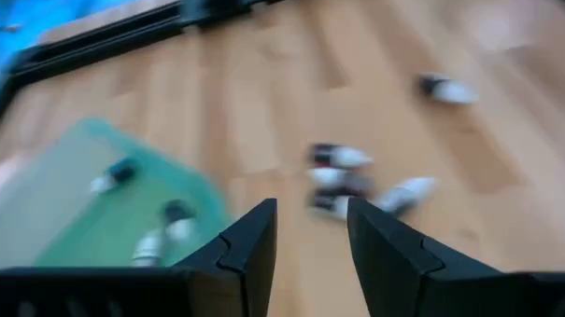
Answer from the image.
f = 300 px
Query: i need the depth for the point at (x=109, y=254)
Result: 26.9 cm.
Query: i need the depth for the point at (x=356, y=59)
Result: 33.7 cm.
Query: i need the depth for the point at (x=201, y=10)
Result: 45.1 cm.
